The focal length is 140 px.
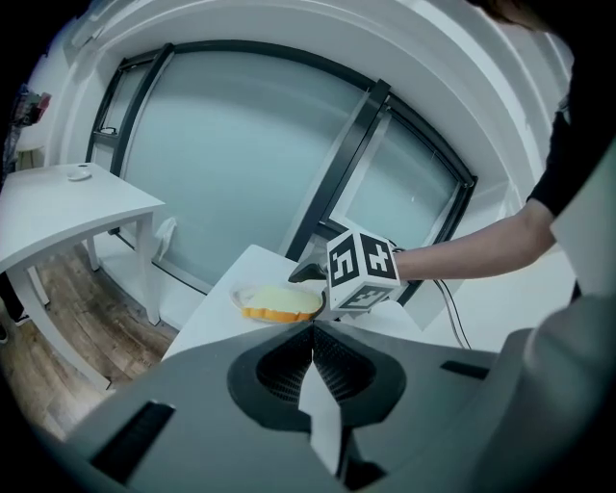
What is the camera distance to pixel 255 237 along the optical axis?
82.8 centimetres

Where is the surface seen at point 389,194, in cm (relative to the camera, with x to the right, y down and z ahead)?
(46.4, -31.3, 75.9)

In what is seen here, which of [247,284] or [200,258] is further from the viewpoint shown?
[200,258]

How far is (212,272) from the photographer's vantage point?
90.9 cm

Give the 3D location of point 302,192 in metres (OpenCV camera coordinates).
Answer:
(-0.038, -0.298, 0.748)

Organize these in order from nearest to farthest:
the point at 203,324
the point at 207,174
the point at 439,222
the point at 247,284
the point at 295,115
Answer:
the point at 203,324
the point at 247,284
the point at 295,115
the point at 207,174
the point at 439,222

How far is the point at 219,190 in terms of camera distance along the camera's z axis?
728mm

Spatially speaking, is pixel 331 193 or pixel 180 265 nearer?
pixel 331 193

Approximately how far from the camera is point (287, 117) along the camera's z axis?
61.1cm

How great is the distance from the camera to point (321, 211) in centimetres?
70.0

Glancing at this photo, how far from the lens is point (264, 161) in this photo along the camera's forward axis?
687 millimetres

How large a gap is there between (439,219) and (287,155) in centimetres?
106.5

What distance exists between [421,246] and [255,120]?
1304 millimetres

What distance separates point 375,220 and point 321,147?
1.682 ft

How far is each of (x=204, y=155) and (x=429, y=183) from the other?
138.6 cm

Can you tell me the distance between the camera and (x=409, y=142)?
25.32 inches

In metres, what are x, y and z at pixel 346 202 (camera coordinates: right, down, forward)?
(0.203, -0.251, 0.779)

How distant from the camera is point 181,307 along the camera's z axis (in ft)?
2.453

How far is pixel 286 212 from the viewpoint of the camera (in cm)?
78.3

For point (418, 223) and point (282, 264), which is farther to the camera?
point (418, 223)

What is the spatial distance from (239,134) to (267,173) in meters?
0.286

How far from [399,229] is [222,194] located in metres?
1.096

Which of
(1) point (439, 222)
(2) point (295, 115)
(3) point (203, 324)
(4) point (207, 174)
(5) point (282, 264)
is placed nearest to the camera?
(3) point (203, 324)
